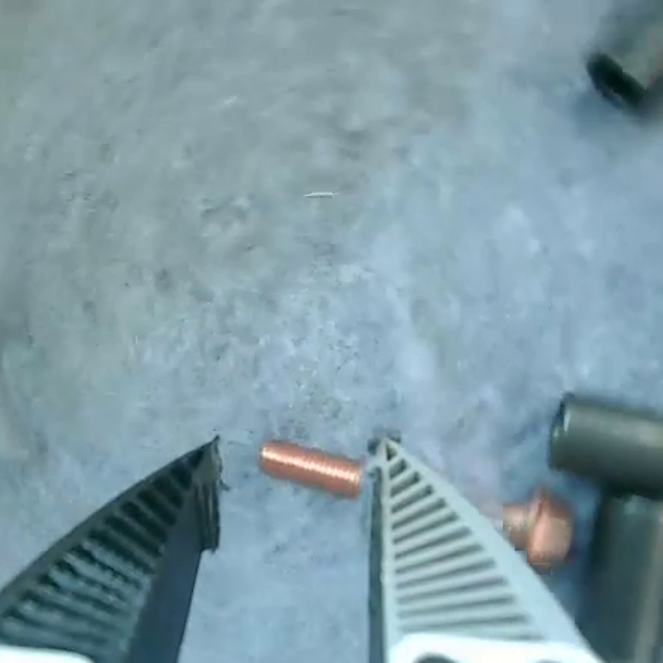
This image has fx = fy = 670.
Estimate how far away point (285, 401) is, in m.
0.182
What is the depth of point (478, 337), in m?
0.166
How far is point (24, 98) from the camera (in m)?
0.216
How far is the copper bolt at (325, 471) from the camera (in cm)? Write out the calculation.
Actual span ≈ 2.7 cm
Opposite edges: (261, 454), (361, 481)
Span in the image = sqrt((361 - 261)^2 + (481 - 454)^2) = 104 px
Distance from the camera = focal length * actual span / span in the image = 670 * 2.7 / 104 = 17.4 cm
